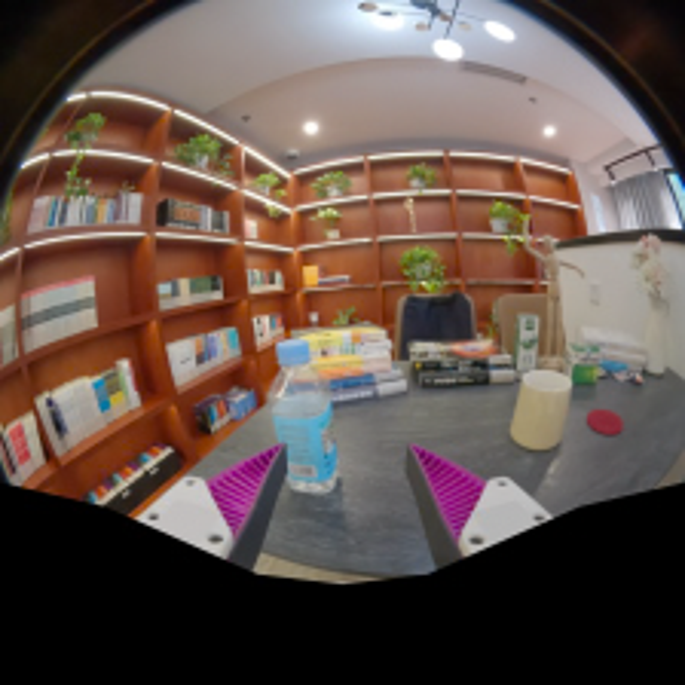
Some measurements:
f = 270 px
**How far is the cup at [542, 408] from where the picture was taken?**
0.25 m

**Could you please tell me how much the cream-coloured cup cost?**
Sorry, the photo can't show that.

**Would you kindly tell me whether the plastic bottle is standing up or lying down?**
It's standing upright.

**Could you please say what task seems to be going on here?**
The gripper seems to be approaching items on the table, perhaps to pick one up.

